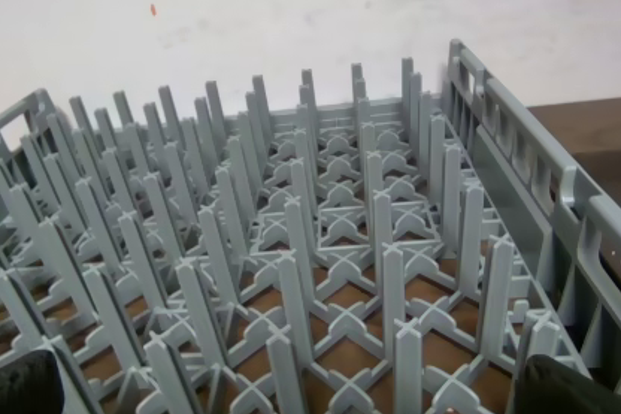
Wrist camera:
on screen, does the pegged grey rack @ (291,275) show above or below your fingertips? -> The pegged grey rack @ (291,275) appears above the fingertips in the image.
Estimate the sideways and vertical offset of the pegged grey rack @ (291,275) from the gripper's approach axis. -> The in-plane displacement from the gripper axis to the pegged grey rack @ (291,275) amounts to 1 mm right and 74 mm down.
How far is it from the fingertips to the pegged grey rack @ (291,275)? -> About 163 mm from the pegged grey rack @ (291,275).
